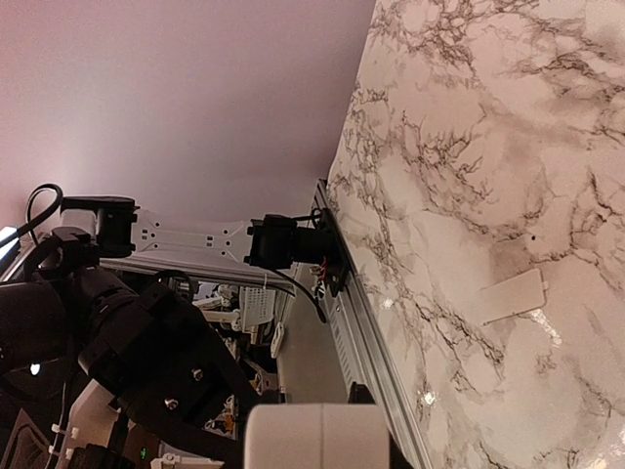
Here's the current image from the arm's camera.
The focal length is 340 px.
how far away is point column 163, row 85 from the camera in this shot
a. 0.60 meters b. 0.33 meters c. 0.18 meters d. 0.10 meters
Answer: a.
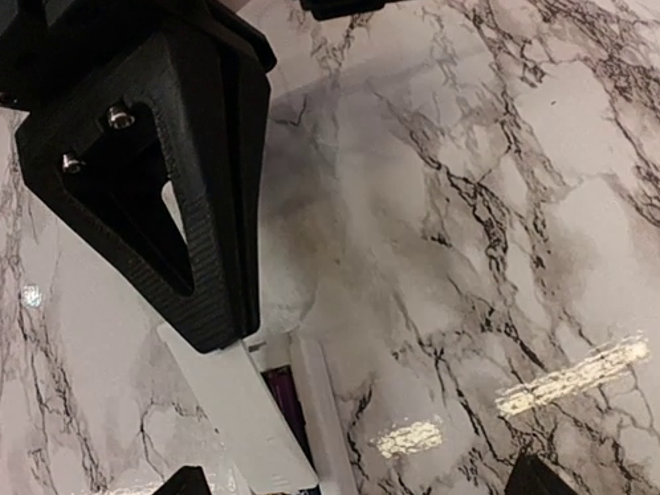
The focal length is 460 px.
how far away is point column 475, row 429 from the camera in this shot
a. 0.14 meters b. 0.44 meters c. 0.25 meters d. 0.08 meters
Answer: a.
